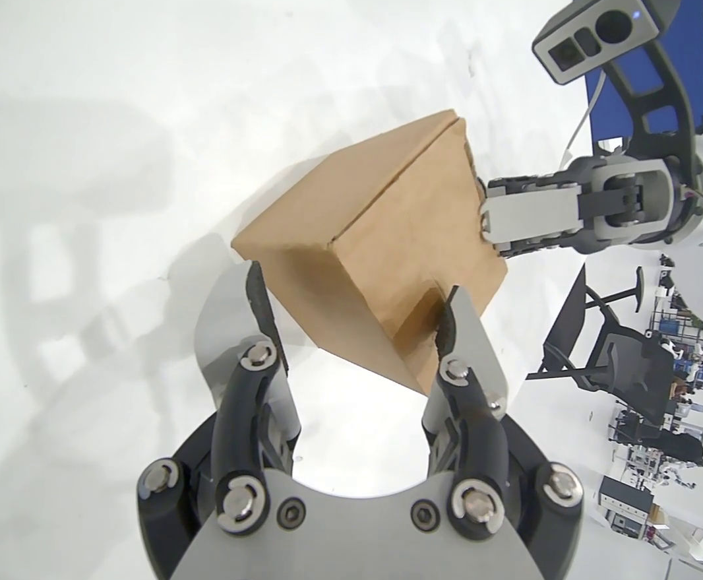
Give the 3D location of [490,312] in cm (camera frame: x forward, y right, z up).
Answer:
(32.3, 14.4, -2.3)

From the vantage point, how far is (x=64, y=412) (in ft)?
0.38

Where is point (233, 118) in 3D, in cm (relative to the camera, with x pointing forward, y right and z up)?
(14.2, -5.3, 7.8)

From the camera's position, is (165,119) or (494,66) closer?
(165,119)

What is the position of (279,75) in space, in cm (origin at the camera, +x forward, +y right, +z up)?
(15.3, -3.5, 10.5)

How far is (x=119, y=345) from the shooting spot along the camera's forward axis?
12.4 cm

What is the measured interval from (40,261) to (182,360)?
2.50 inches

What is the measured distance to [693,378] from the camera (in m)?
5.49

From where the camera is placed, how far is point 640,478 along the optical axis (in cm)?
526.6

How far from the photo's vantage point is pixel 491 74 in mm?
272

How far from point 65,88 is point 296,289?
10.9cm

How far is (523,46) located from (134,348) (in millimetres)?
415

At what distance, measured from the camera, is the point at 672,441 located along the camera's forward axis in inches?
197.90

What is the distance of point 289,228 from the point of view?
4.70 inches

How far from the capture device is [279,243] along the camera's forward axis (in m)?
0.12

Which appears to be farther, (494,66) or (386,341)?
(494,66)

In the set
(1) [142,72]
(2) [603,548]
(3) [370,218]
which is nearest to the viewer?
(3) [370,218]

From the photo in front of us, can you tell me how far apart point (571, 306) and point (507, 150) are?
53.58 inches

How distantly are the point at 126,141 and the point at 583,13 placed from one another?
227 mm

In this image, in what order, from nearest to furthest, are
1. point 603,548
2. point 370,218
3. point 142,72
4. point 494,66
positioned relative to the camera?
point 370,218 < point 142,72 < point 494,66 < point 603,548

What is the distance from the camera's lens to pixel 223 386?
89 mm

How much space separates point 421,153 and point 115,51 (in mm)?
119

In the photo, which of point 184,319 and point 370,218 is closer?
point 370,218
